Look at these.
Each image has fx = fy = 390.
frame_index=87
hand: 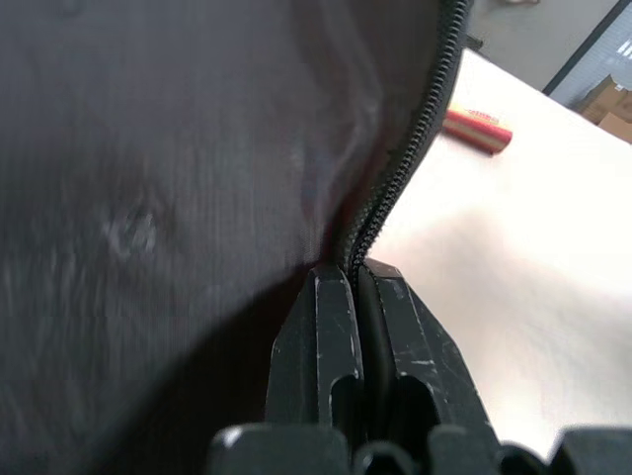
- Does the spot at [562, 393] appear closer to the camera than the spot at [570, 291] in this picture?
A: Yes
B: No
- A: Yes
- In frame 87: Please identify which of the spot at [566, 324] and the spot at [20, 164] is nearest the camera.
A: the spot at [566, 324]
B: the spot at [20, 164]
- B: the spot at [20, 164]
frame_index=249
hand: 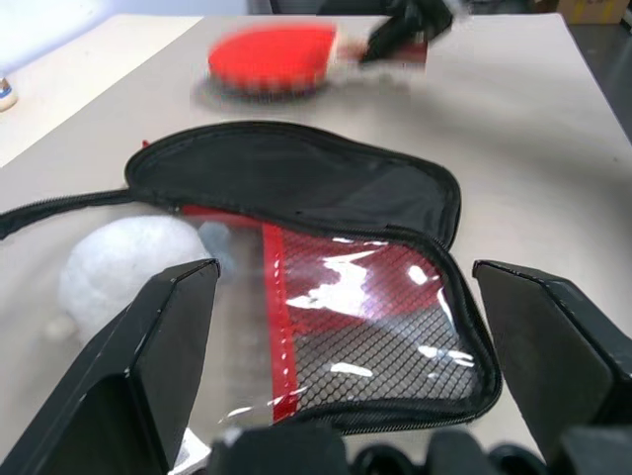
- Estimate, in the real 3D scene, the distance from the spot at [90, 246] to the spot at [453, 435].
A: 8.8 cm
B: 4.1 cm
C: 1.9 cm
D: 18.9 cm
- D: 18.9 cm
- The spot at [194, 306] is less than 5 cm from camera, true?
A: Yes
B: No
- B: No
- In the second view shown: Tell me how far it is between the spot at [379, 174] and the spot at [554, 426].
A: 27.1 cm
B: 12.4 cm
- A: 27.1 cm
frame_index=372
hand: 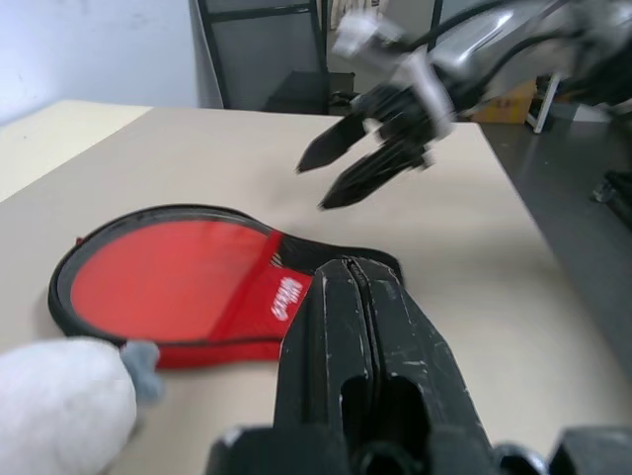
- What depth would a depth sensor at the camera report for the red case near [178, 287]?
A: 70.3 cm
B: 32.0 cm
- B: 32.0 cm
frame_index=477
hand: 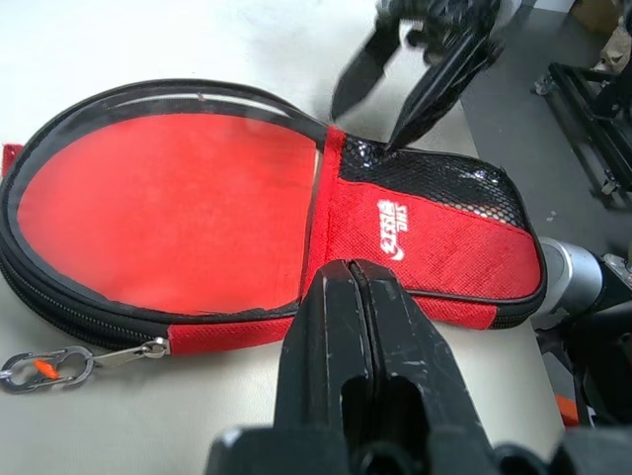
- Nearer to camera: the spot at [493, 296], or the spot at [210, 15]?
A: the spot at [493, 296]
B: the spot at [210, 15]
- A: the spot at [493, 296]
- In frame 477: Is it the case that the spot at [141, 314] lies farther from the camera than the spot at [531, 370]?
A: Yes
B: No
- B: No
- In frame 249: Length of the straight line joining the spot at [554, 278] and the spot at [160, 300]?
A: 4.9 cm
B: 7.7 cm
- B: 7.7 cm
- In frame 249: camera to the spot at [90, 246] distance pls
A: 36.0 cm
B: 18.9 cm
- B: 18.9 cm
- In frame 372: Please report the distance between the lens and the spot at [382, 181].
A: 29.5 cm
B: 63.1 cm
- A: 29.5 cm
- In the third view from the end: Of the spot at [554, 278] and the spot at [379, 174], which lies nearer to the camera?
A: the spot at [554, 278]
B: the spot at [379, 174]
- A: the spot at [554, 278]
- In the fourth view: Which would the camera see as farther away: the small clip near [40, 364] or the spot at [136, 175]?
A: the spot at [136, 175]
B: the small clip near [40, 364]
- A: the spot at [136, 175]
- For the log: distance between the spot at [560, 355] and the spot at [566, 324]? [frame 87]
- 3.2 cm
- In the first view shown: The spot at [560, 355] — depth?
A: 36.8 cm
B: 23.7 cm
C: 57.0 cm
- B: 23.7 cm
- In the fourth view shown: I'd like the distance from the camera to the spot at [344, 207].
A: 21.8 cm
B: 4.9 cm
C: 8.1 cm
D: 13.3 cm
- A: 21.8 cm
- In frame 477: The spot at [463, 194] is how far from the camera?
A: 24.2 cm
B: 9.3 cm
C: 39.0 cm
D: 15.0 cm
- A: 24.2 cm
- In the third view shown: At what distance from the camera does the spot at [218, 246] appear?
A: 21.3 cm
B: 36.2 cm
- B: 36.2 cm
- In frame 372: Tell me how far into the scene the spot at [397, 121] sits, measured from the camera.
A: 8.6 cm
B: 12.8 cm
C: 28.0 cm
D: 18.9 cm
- C: 28.0 cm
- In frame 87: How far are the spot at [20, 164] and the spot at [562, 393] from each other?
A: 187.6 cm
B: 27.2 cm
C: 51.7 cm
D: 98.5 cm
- B: 27.2 cm
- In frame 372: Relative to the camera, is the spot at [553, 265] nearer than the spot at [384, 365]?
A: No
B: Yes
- A: No
